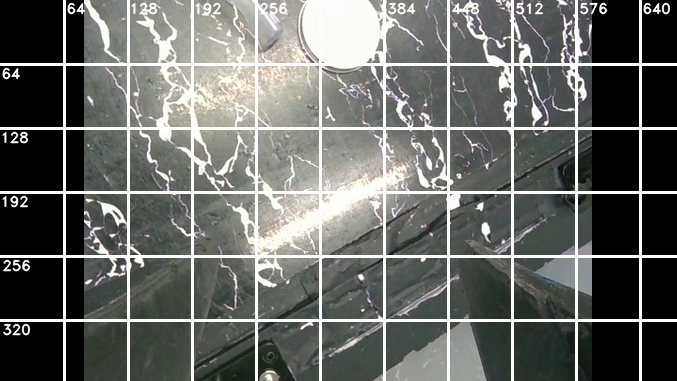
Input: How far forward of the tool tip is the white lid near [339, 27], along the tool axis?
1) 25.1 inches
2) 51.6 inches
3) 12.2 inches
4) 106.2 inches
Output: 3) 12.2 inches
